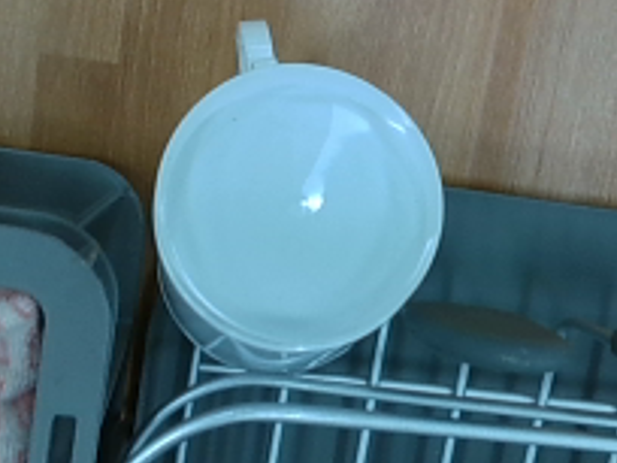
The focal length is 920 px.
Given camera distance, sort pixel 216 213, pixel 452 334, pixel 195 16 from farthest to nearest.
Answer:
pixel 195 16
pixel 452 334
pixel 216 213

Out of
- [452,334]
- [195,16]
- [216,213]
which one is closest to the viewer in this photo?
[216,213]

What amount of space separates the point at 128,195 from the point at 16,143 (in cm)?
4.5

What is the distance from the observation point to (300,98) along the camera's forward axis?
212mm

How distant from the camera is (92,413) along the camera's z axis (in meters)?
0.24

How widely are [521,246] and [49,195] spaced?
17.0 cm

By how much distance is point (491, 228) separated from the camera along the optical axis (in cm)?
33.7

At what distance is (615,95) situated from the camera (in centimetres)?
35.0

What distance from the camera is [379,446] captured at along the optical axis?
0.35 m

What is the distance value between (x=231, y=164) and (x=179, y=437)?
0.250 ft

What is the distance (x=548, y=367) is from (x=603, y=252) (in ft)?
0.43

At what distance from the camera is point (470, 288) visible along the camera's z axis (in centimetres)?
34.2

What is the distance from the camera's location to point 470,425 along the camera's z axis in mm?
247

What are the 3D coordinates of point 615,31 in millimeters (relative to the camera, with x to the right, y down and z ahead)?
(116, -75, 344)

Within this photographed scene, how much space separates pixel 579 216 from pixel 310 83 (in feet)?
0.53

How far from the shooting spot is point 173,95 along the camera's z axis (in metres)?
0.34

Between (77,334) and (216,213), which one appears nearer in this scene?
(216,213)

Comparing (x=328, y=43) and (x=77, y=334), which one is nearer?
(x=77, y=334)

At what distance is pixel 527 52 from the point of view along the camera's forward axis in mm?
343

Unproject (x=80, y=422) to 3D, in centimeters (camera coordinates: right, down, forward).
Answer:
(-5.7, 4.8, 23.8)

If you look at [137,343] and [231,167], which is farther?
[137,343]

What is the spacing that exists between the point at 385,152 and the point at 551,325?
0.16 meters

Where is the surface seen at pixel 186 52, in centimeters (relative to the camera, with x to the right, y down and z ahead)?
(-4.4, -6.4, 33.2)
